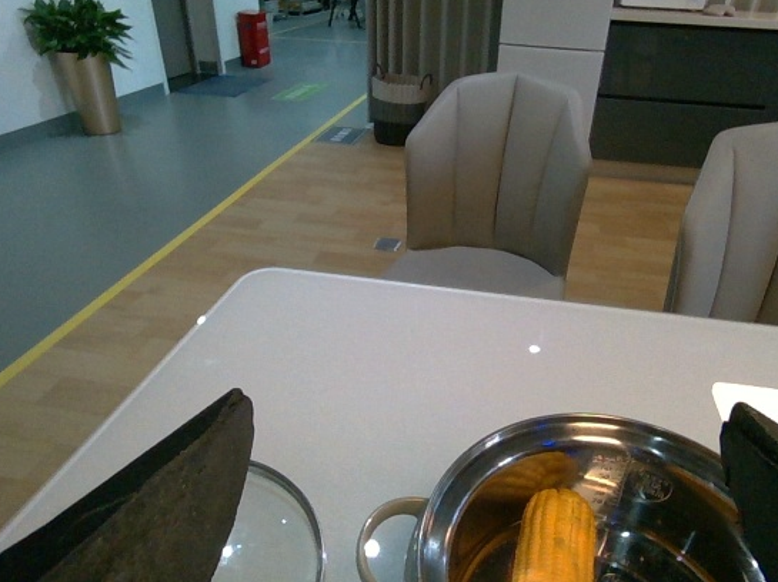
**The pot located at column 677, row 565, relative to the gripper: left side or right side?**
right

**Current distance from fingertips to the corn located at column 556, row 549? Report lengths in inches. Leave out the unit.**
11.8

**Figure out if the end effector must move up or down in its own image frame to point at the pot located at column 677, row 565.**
down

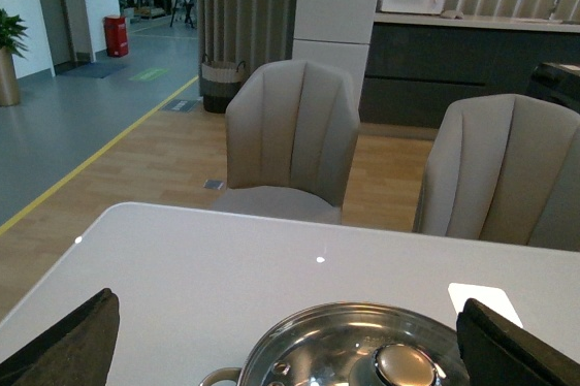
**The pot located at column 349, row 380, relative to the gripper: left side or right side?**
right

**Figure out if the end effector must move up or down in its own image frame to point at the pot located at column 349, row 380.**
down

